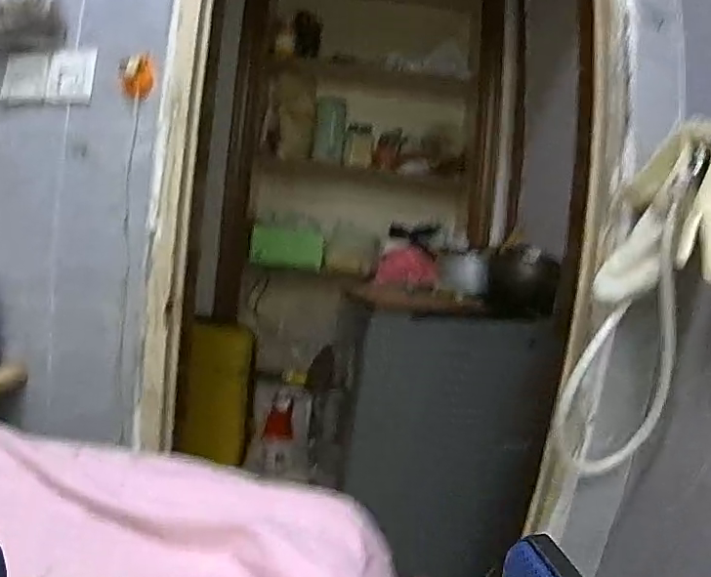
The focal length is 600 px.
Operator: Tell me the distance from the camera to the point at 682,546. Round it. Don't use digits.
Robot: Seventy-two centimetres.
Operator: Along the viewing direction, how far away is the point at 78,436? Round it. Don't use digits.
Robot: Ninety-two centimetres.
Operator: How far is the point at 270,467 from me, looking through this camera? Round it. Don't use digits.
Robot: One hundred eighty-five centimetres.
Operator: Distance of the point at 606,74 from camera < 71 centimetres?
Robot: Nope.
